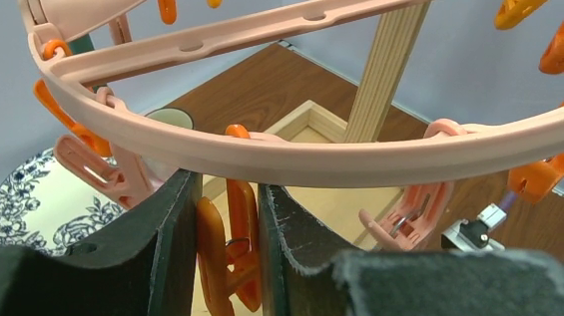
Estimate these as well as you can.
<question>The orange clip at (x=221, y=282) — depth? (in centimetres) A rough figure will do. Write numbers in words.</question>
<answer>Thirteen centimetres.</answer>
